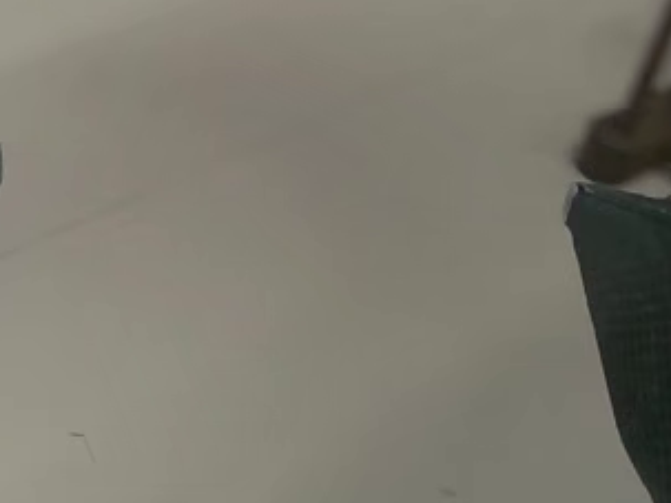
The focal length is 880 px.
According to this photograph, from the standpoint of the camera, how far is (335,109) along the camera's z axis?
1.187ft

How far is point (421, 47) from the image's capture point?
0.399 m

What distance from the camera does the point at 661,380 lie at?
0.090 meters

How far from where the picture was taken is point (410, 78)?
0.382 meters

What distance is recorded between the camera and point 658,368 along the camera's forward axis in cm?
9.0

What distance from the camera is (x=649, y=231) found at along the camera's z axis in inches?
3.56

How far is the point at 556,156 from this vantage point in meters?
0.353

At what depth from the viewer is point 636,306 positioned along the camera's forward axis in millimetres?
94
